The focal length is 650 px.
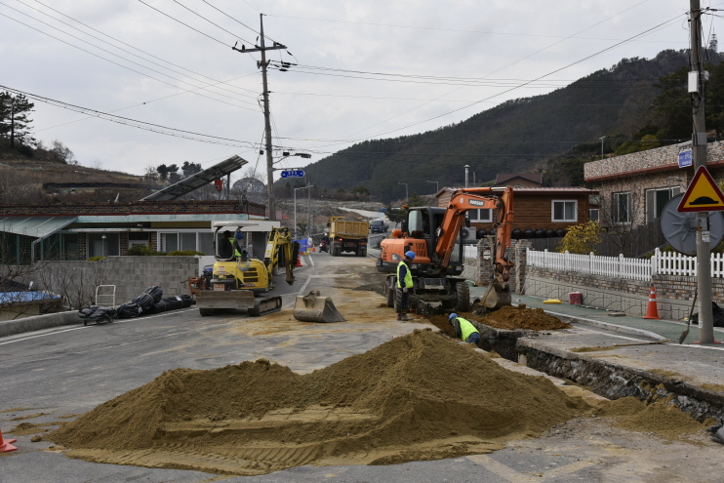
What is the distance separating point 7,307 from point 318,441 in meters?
17.1

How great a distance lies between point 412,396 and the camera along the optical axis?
22.8 ft

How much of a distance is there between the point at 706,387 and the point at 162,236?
3048 centimetres

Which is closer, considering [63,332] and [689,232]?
[689,232]

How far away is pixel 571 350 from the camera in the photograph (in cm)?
1159

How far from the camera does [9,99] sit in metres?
76.6

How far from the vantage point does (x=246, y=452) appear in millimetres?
6320

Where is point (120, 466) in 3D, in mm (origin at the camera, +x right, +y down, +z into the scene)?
(-2208, 2061, 5988)

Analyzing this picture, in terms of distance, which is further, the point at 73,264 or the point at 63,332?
the point at 73,264

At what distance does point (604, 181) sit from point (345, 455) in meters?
34.2

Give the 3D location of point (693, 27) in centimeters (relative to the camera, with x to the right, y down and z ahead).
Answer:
(608, -392, 1202)

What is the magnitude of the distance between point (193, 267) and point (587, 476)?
20328 millimetres

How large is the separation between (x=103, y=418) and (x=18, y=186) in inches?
2104

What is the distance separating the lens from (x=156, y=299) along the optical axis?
2064 cm

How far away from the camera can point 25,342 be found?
14.7 m

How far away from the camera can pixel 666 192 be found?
102 ft

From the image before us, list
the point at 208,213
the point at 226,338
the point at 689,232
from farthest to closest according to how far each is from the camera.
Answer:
the point at 208,213
the point at 226,338
the point at 689,232

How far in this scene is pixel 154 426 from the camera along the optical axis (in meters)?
6.69

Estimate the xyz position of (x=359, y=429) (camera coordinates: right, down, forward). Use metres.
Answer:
(-0.02, 1.89, 6.59)

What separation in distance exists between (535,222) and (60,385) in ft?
123

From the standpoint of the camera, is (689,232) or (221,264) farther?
(221,264)

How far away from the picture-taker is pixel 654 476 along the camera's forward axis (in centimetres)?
552

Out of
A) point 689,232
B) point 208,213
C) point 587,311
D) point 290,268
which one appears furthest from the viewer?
point 208,213
